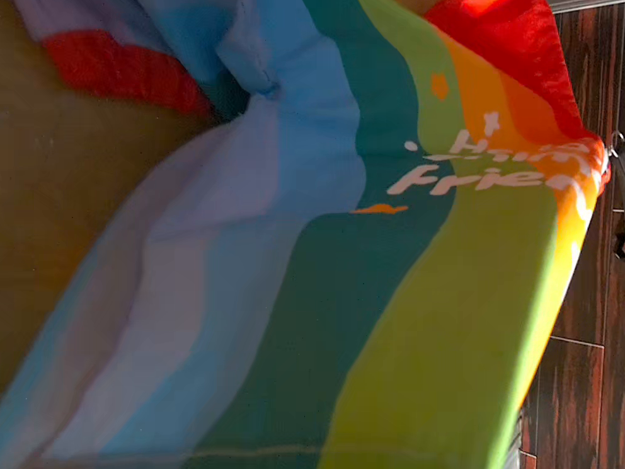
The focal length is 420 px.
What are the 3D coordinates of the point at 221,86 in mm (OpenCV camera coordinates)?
(-43, -71, 241)

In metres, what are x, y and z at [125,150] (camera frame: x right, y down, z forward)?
(-0.086, -0.038, 0.244)

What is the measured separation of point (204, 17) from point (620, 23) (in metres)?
0.73

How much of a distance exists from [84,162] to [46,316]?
6.6 centimetres

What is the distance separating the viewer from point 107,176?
239 millimetres

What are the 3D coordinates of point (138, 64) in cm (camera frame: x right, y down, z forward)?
(-7.7, -7.5, 23.3)

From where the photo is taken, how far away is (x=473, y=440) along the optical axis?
8.4 centimetres

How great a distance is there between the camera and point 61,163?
0.745 feet

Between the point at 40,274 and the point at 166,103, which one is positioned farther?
the point at 166,103

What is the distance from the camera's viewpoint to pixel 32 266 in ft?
0.73

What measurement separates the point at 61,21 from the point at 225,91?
0.217 ft

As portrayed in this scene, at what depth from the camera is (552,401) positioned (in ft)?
2.31

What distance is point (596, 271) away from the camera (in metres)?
0.64

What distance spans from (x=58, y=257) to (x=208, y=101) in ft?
0.32

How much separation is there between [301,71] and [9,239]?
139mm

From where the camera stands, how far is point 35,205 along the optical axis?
8.75 inches

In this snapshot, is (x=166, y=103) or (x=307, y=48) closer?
(x=307, y=48)

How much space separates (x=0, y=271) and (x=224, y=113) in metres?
0.11

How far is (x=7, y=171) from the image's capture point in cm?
21.6

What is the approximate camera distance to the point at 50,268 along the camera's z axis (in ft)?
0.74
